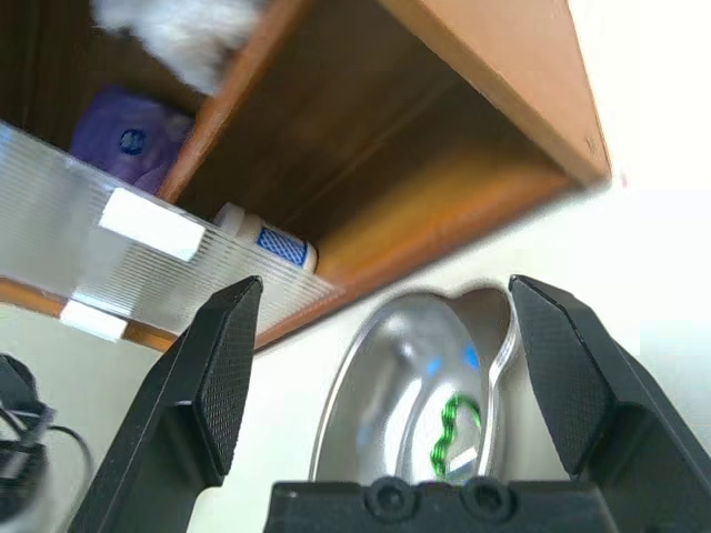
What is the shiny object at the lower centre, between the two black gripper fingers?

a metal bowl or dish

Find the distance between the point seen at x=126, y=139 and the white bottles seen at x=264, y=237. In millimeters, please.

Close to 163 millimetres.

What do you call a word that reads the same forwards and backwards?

a palindrome

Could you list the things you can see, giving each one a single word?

gripper, shelf, bowl, bottle, panel, labels, cable

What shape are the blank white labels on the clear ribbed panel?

rectangular

